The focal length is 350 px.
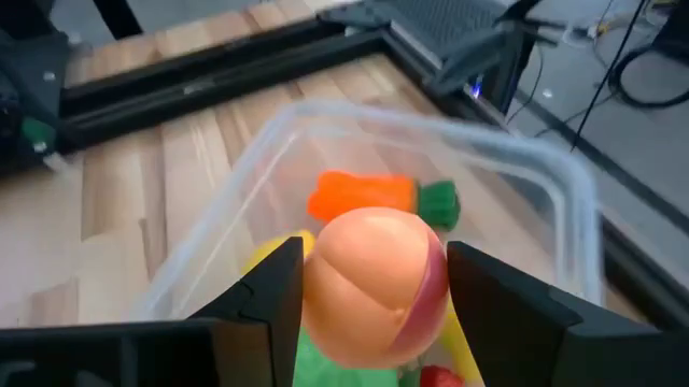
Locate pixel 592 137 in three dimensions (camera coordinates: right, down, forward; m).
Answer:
(1.035, -0.242, 1.422)

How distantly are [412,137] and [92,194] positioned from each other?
0.825 ft

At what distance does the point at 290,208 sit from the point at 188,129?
0.446ft

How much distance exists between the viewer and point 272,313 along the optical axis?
0.065m

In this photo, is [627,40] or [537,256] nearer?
[537,256]

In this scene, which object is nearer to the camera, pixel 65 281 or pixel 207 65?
pixel 65 281

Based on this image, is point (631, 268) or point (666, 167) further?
point (666, 167)

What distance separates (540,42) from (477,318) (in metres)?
0.743

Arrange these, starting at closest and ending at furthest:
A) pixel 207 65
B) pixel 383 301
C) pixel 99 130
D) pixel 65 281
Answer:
1. pixel 383 301
2. pixel 65 281
3. pixel 99 130
4. pixel 207 65

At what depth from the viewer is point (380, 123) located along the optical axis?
0.210 metres

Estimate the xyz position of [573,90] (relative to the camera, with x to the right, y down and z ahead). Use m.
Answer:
(1.077, -0.488, 1.604)

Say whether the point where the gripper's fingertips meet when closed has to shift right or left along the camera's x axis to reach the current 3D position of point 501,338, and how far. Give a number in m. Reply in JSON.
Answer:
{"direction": "right", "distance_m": 0.026}

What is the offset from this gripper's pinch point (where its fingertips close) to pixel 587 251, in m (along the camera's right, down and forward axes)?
(0.097, 0.006, 0.043)

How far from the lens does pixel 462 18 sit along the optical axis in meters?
0.724

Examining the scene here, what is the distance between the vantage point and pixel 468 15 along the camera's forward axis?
0.731 meters

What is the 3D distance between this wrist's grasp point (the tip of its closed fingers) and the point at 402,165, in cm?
16.7

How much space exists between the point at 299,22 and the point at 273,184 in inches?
8.40

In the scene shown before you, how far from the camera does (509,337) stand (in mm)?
77

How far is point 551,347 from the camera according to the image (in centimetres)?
6.4

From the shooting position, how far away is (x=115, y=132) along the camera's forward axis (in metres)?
0.310

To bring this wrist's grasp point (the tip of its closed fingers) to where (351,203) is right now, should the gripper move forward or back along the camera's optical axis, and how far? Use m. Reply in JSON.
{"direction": "forward", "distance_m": 0.100}

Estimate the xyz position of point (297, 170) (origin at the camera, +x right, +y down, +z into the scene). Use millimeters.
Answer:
(-35, -20, 276)

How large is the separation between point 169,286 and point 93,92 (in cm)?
22.9

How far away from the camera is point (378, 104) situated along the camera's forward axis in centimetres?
31.5

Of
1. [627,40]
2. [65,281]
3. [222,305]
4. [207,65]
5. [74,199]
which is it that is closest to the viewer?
[222,305]

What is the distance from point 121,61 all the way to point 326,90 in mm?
248

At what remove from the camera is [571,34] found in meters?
1.887
